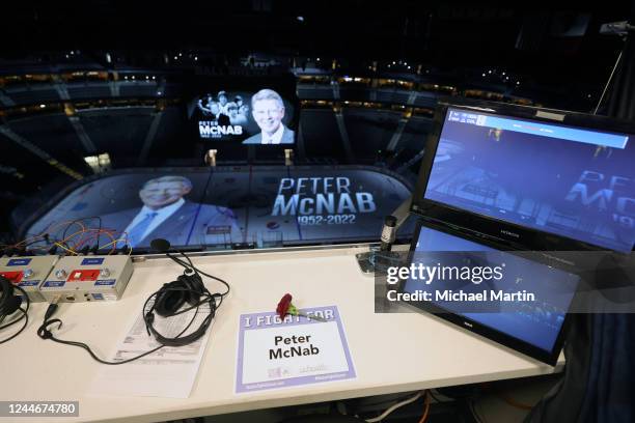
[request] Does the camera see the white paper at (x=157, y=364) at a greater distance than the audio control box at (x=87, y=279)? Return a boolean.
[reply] False
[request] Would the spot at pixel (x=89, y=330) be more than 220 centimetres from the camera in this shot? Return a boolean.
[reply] False
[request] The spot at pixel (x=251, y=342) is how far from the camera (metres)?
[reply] 0.88 metres from the camera.
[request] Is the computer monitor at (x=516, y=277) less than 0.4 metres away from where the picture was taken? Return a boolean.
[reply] False
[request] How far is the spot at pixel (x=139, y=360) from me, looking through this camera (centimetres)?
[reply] I'd say 83 centimetres.
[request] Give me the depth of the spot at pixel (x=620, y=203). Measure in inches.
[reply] 31 inches, roughly.
